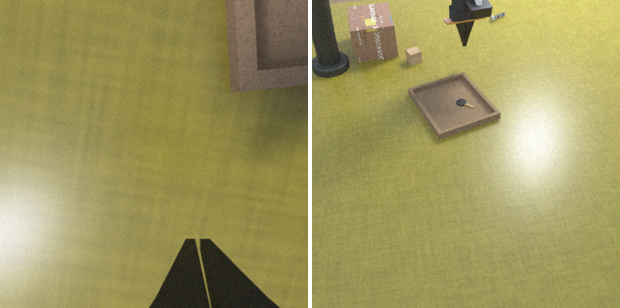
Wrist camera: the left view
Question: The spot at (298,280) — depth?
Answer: 6.4 inches.

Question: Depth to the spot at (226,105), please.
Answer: 5.9 inches.

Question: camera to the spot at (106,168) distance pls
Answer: 6.1 inches.

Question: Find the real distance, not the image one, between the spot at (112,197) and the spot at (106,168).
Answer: 0.6 inches.

